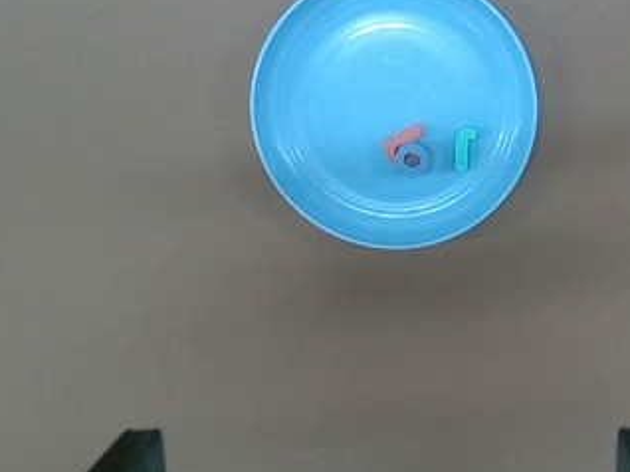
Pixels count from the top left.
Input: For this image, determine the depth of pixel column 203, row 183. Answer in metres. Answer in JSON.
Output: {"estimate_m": 0.580}
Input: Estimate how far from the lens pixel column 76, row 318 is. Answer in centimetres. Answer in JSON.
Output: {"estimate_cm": 62.7}
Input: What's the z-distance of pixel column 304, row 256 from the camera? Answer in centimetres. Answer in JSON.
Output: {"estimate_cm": 58.5}
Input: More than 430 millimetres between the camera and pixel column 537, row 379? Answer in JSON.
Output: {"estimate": true}
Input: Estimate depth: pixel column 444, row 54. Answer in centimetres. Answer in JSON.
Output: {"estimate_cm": 51.9}
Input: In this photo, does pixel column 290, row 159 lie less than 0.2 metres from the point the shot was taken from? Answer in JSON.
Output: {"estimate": false}
